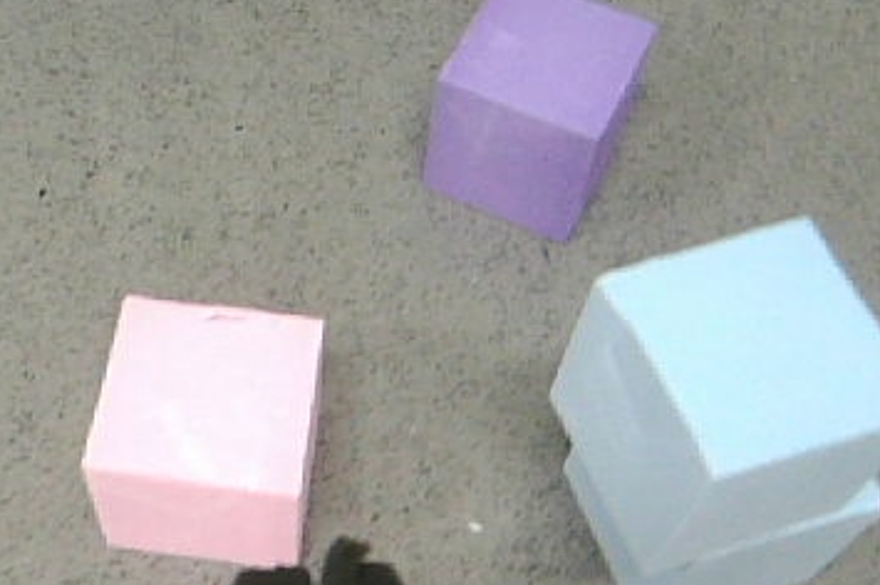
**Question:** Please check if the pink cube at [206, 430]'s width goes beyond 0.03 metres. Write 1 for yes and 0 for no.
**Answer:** 1

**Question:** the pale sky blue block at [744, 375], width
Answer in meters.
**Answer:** 0.081 metres

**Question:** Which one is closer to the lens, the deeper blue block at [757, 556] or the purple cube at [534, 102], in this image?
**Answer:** the deeper blue block

